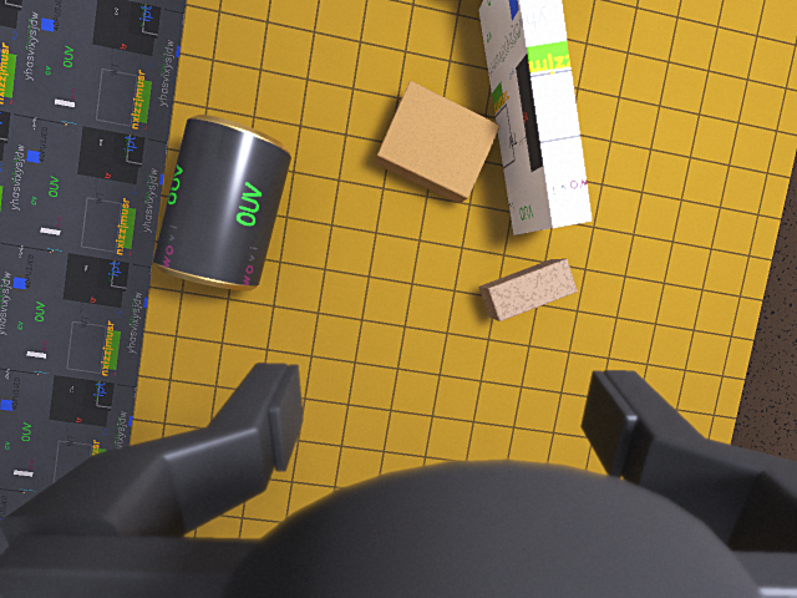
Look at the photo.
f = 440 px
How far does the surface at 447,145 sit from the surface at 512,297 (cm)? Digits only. 13.0
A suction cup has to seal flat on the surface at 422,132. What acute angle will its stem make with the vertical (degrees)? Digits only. 0
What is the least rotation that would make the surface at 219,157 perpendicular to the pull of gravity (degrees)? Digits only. 2
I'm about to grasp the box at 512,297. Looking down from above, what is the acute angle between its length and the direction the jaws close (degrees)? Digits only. 21
